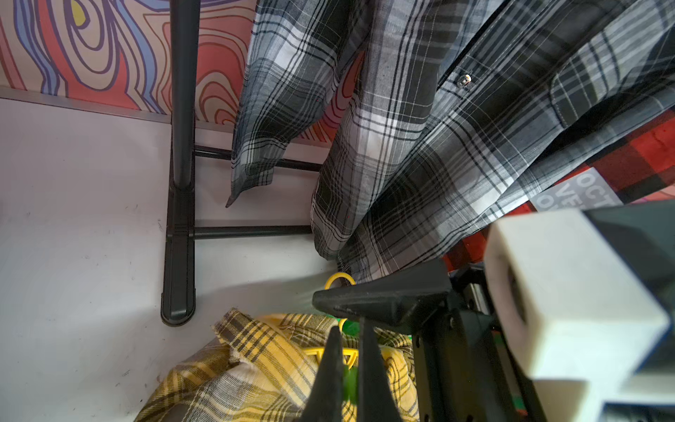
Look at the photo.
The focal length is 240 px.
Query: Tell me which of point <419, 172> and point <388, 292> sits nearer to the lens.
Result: point <388, 292>
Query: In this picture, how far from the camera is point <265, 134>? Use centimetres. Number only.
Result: 38.9
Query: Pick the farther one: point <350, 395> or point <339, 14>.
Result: point <339, 14>
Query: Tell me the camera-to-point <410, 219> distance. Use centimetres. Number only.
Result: 30.9
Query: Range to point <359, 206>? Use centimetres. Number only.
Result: 31.1
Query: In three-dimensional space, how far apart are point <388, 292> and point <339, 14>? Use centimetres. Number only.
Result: 27.4
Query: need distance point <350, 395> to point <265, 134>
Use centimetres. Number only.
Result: 35.1
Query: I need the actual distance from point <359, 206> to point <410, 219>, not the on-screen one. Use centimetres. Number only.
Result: 6.9
